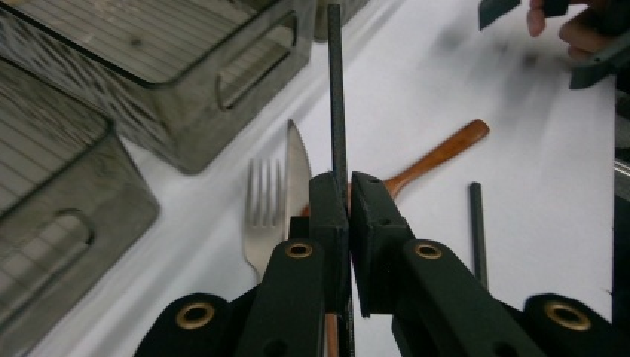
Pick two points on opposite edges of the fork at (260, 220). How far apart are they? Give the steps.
Physical span ≈ 2.3 cm
Endpoints: (246, 220), (283, 222)
Apparent span = √((283 − 246)² + (222 − 220)²) = 37 px
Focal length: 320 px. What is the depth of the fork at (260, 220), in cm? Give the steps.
Depth = focal length × physical span / apparent span = 320 × 2.3 / 37 = 19.9 cm
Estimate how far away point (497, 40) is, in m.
0.33
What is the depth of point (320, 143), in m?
0.24
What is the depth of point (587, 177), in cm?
24.8
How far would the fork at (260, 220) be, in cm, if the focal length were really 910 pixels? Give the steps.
Depth = focal length × physical span / apparent span = 910 × 2.3 / 37 = 56.6 cm
